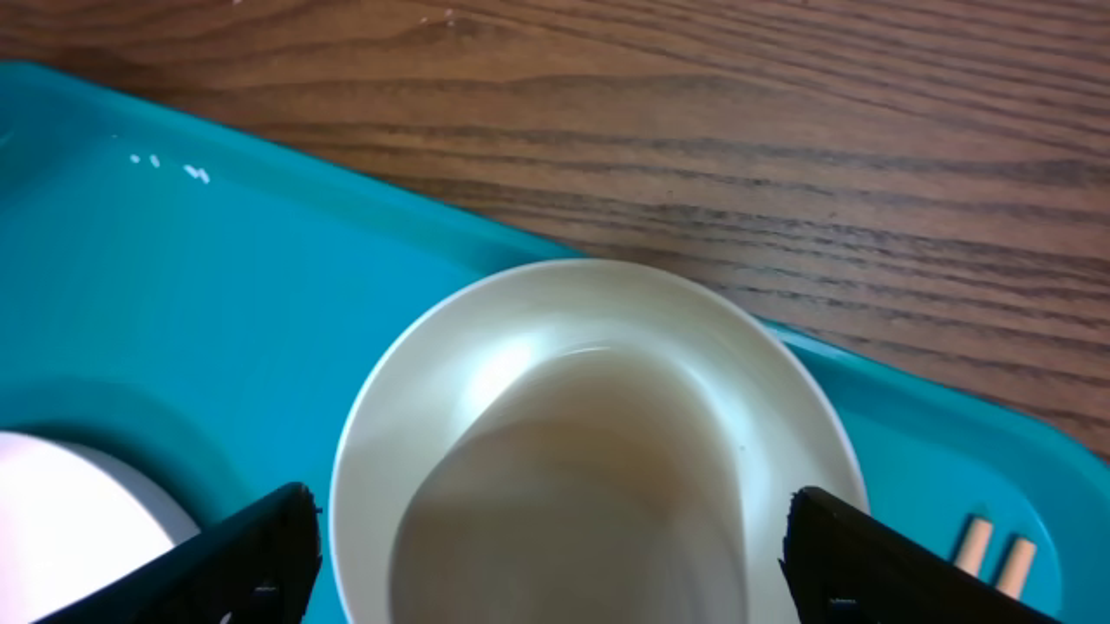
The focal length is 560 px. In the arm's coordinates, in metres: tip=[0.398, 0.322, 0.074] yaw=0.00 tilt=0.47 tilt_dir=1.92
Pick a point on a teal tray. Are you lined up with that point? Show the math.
Teal tray: pixel (210, 297)
Spot straight below the gripper: (595, 427)
Gap right in the picture ≈ -0.137 m
Gap up in the picture ≈ 0.041 m
Picture right, in the arm's axes = (cos(yaw), sin(yaw)) = (cos(0.00), sin(0.00)) = (1.000, 0.000)
Picture up, in the arm's axes = (-sin(yaw), cos(yaw)) = (0.000, 1.000)
Move = gap right × picture right + gap up × picture up = -0.137 × (1.000, 0.000) + 0.041 × (0.000, 1.000) = (-0.137, 0.041) m
Goal = tip + move = (0.398, 0.322) + (-0.137, 0.041) = (0.261, 0.363) m
Distance to move = √((-0.137)² + 0.041²) = 0.143 m
Lined up (within 0.02 m)? 0.143 ≥ 0.02, so no
